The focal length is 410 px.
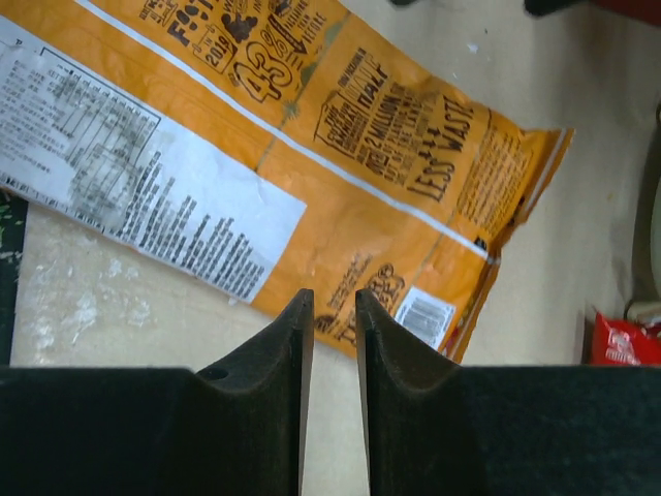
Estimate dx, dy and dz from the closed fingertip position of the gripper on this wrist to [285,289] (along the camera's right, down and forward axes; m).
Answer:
(-0.024, 0.002, 0.045)

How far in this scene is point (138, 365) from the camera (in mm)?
202

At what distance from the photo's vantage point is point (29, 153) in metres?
0.170

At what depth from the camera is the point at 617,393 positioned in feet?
0.108

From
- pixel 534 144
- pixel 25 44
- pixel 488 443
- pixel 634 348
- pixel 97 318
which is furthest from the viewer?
pixel 634 348

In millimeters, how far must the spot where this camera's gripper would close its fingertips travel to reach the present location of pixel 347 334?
66

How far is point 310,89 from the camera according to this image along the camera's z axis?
202 millimetres

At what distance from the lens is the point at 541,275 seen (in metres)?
0.275

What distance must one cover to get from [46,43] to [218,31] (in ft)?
0.228

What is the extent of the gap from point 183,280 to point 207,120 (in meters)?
0.081

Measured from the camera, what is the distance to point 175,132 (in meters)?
0.175

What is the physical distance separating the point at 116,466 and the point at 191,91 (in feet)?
0.580

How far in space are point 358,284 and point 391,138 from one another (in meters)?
0.080

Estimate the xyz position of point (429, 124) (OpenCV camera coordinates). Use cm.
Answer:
(4.9, -6.9, 21.5)

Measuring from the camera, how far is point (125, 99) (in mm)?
173

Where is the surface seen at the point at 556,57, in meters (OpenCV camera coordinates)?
(0.150, -0.134, 0.274)

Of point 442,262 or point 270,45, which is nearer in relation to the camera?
point 270,45

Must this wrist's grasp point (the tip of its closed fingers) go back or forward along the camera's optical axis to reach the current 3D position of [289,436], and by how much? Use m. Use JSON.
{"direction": "back", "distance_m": 0.073}

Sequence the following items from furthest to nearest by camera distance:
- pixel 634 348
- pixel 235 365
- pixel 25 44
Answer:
pixel 634 348
pixel 25 44
pixel 235 365

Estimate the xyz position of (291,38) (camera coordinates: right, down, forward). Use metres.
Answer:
(-0.023, -0.107, 0.202)

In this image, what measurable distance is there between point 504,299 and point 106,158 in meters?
0.241

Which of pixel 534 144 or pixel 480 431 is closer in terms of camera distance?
pixel 480 431

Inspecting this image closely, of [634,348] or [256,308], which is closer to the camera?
[256,308]

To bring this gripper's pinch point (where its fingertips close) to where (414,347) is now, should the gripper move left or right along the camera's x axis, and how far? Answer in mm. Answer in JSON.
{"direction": "right", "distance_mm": 18}

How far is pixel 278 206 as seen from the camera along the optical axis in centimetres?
18.9

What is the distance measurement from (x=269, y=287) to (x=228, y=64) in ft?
0.343

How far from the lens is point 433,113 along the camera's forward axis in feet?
0.708
